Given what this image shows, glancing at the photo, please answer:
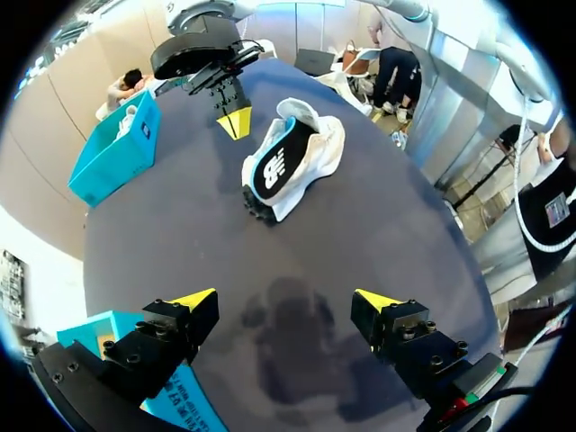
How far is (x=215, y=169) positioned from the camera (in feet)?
1.330

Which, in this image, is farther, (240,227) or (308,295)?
(240,227)

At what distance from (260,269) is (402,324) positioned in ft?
0.862

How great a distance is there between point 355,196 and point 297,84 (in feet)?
1.764

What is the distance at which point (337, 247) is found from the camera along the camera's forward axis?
0.317m

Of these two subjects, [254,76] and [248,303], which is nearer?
[248,303]

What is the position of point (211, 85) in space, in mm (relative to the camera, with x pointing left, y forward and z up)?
(95, 185, 173)

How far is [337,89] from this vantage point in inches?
41.16

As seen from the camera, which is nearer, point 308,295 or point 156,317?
point 156,317

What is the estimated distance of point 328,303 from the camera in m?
0.276

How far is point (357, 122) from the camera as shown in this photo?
47.0cm

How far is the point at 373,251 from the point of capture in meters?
0.310

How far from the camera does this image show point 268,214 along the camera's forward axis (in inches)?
12.79

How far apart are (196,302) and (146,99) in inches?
29.29

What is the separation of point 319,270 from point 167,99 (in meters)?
0.969

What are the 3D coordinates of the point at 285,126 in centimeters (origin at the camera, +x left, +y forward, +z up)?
(0.1, 29.5, 15.9)

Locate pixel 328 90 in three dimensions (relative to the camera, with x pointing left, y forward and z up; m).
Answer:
(-0.152, 0.565, 0.474)

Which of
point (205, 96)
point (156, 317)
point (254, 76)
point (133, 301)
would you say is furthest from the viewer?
point (254, 76)

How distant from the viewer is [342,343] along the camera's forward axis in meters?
0.245

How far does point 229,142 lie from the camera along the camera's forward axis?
44.6 cm

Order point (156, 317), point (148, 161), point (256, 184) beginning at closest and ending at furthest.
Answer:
point (156, 317)
point (256, 184)
point (148, 161)

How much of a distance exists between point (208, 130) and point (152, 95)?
130.7 centimetres

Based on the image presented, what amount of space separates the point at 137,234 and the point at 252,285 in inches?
11.81
